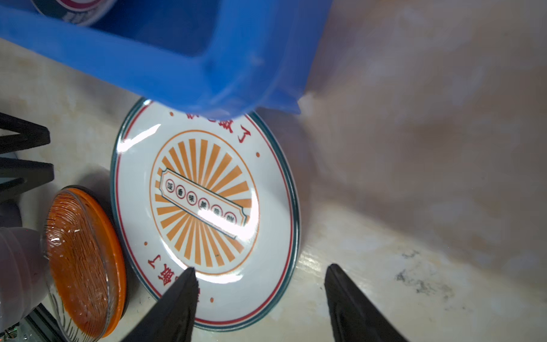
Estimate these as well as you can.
Find which of pixel x=70, y=205 and pixel x=349, y=61 lies farther from the camera. Answer in JSON.

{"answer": "pixel x=70, y=205"}

Pixel x=434, y=157 is how far from the camera in mm? Answer in JSON.

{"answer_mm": 111}

How far into the scene is pixel x=357, y=117, counting from the camera in mm? Answer in JSON.

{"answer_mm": 120}

